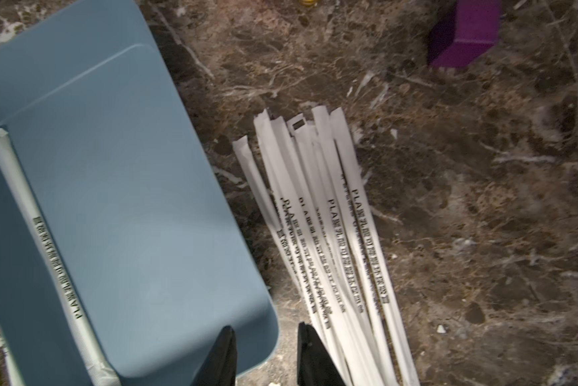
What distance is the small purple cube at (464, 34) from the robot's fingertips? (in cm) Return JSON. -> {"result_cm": 22.5}
